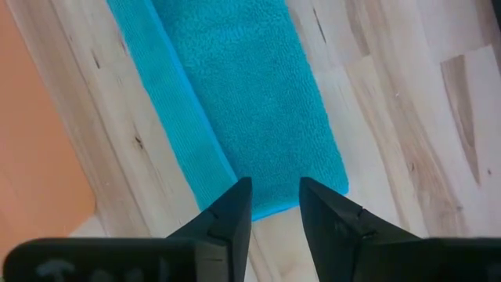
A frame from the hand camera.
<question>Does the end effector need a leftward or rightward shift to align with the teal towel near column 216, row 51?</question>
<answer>Left.</answer>
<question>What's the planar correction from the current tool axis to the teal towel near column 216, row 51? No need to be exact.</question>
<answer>2 in left / 2 in up.</answer>
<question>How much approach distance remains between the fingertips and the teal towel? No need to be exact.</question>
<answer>5 in.</answer>
